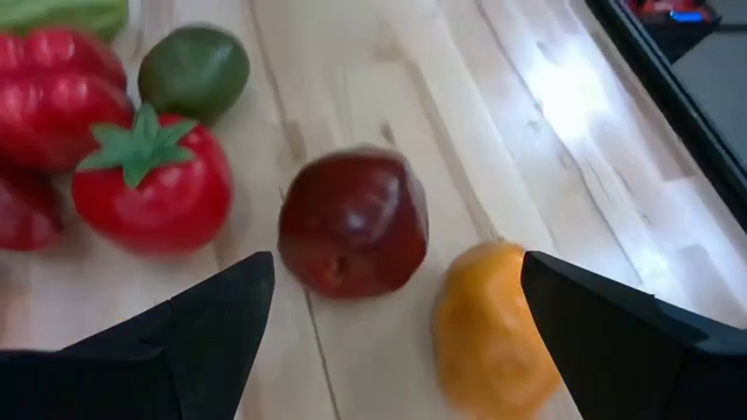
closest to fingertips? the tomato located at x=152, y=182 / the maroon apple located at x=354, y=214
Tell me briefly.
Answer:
closer: the maroon apple
